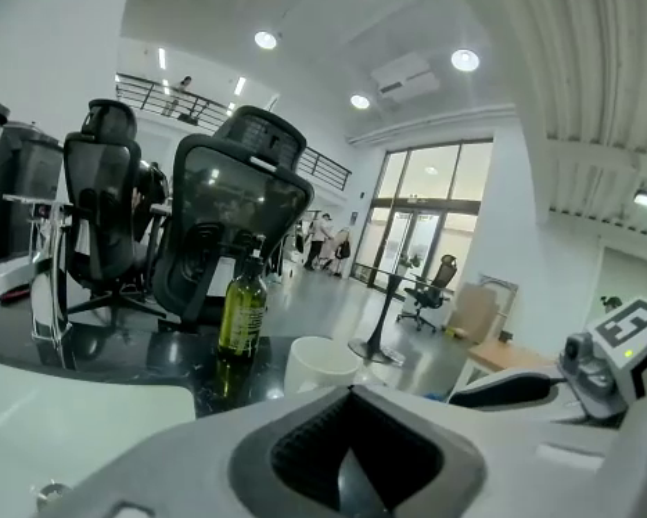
> Quick one: depth of the mug located at (317, 362)?
[a] 0.50 m
[b] 0.24 m
[c] 0.34 m
[b]
> Quick one: depth of pixel (358, 126)?
[a] 3.42 m
[b] 6.32 m
[b]
> Quick one: depth of pixel (484, 298)?
[a] 3.07 m
[b] 1.50 m
[a]
> Quick one: depth of pixel (229, 251)?
[a] 0.77 m
[b] 0.46 m
[a]
> Quick one: depth of pixel (478, 302)?
[a] 13.37 m
[b] 1.51 m
[c] 6.46 m
[d] 3.12 m
[d]
> Quick one: depth of pixel (305, 129)?
[a] 5.72 m
[b] 4.07 m
[c] 8.04 m
[d] 2.90 m
[a]
> What distance separates pixel (347, 233) from the camera?
[a] 5.85 m
[b] 15.40 m
[c] 9.49 m
[d] 24.99 m
[a]
> At what distance from the camera does pixel (360, 237) appear?
[a] 13.42 m
[b] 6.24 m
[b]
